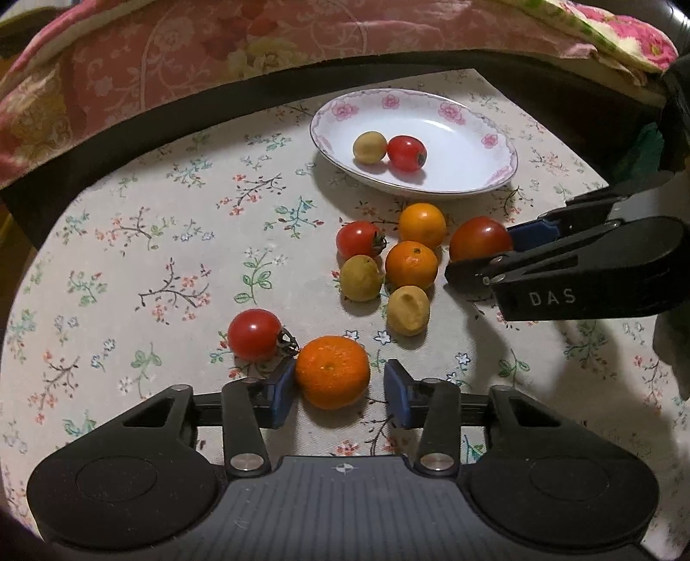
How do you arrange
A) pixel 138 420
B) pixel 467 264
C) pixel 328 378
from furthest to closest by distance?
pixel 467 264 → pixel 328 378 → pixel 138 420

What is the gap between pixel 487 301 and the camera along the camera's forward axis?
0.194 meters

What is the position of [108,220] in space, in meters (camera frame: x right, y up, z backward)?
(-0.214, 0.065, -0.230)

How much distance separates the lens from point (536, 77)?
1.305 ft

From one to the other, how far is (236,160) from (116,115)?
0.152 meters

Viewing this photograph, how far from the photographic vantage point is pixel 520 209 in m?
0.244

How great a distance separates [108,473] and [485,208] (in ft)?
0.910

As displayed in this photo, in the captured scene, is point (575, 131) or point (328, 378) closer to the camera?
point (328, 378)

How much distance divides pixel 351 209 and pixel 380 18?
0.833ft

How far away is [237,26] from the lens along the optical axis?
0.228m

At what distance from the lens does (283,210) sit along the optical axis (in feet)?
0.772

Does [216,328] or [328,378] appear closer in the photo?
[328,378]

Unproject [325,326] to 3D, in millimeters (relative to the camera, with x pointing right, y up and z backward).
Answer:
(-10, -20, -182)

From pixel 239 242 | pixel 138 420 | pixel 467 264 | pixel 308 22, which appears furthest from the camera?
pixel 308 22

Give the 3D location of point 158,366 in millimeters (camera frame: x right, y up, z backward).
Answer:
(-108, -44, -162)

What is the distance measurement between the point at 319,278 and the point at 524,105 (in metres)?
0.527

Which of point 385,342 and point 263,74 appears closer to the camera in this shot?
point 385,342

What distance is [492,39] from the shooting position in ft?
1.041

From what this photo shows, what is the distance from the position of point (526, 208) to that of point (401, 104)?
16.9 centimetres

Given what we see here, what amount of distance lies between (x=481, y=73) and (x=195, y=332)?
1.594ft

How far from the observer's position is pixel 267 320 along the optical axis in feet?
0.520

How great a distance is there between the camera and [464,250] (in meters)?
0.186

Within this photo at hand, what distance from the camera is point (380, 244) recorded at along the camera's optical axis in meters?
0.190
